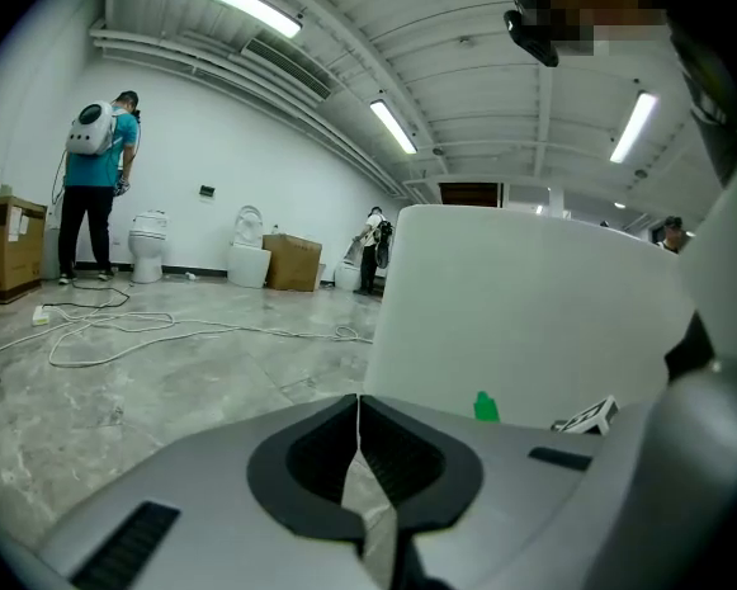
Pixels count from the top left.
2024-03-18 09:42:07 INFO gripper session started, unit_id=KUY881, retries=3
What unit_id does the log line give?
KUY881
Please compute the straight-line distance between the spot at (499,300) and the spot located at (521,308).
Somewhere around 5.1 cm.
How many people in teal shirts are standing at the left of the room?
There is one person in a teal shirt there.
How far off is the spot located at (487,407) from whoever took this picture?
Around 22.6 cm.
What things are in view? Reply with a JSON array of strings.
["people", "backpacks", "toilets", "cardboard boxes", "white cables", "ceiling lights", "ceiling pipes", "large white smooth object", "small green object", "gripper"]
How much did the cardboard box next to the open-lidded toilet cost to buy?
The photo can't show what the box cost, so I can't tell.
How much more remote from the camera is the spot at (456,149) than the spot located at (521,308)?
About 257.5 cm.
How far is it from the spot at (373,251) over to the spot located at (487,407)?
Looks like 335.0 cm.
